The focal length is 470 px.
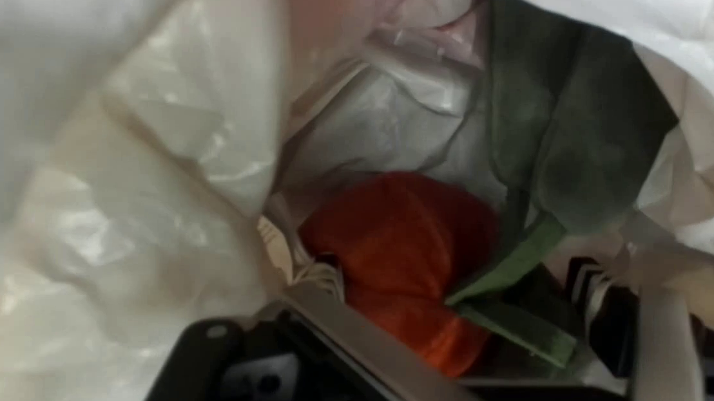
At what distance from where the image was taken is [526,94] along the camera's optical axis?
16.9 centimetres

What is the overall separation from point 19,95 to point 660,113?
0.226m

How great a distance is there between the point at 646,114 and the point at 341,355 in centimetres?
13.8

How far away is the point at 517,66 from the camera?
0.549ft

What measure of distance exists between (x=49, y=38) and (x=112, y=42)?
0.021m

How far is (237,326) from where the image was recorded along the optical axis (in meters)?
0.108

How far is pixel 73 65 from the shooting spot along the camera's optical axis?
0.167 m

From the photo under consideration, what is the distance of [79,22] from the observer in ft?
0.523

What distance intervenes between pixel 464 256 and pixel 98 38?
0.145m

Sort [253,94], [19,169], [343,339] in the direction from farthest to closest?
[19,169] → [253,94] → [343,339]

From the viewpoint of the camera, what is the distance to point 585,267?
151 mm

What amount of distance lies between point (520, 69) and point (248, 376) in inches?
5.27

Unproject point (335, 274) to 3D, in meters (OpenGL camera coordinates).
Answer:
(-0.007, -0.023, -0.145)

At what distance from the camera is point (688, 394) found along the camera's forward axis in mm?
79

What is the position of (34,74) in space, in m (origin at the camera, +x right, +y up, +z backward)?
(-0.113, 0.044, -0.169)

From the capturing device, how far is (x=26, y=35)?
16.3 cm

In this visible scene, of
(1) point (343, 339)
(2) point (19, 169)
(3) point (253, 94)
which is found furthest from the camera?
(2) point (19, 169)

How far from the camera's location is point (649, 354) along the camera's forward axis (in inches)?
3.61

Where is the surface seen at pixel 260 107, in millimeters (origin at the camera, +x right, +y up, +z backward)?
(-29, 28, -143)

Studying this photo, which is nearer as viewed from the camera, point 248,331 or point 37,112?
point 248,331

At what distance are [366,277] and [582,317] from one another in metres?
0.071

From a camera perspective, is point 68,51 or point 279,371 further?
point 68,51

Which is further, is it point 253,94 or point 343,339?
point 253,94
